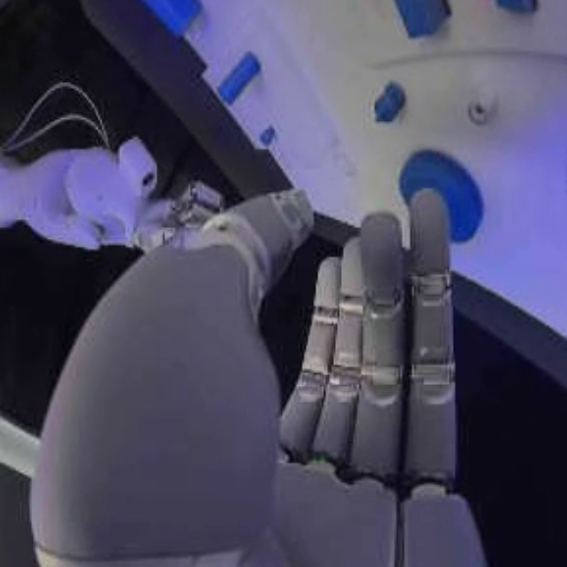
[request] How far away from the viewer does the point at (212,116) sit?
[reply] The point at (212,116) sits about 41.6 centimeters away.
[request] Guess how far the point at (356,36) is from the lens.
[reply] I'd say 12.2 centimeters.
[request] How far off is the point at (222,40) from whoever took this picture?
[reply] Close to 20.8 centimeters.
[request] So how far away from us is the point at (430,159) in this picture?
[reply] 15.0 centimeters from the camera.
